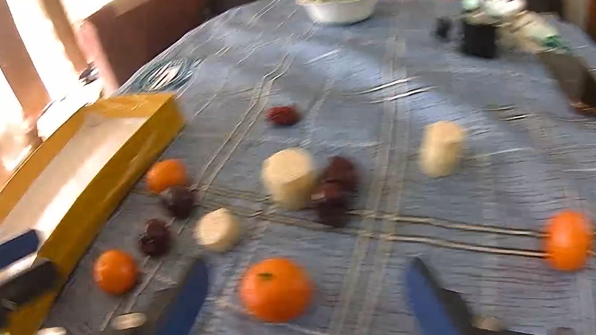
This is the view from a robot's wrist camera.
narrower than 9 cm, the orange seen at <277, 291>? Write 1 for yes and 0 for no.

1

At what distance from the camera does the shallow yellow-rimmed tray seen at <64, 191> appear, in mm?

292 mm.

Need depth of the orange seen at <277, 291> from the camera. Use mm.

148 mm.

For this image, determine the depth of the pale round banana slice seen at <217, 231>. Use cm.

19.7 cm.

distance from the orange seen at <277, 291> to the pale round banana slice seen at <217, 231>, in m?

0.070 m.

